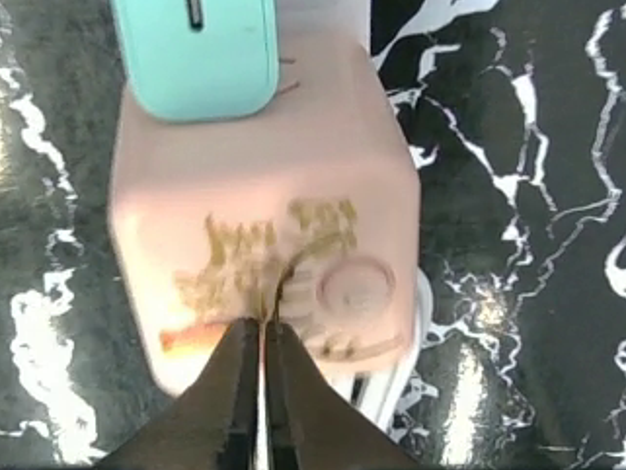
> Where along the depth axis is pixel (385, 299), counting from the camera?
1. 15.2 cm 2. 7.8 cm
1
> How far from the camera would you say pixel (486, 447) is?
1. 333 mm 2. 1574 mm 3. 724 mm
1
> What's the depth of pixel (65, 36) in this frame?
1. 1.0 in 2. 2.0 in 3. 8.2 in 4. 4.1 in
3
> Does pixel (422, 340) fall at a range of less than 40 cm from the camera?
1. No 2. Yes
2
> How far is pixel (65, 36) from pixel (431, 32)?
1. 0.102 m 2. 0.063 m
1
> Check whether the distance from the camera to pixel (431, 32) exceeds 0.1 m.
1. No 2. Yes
2
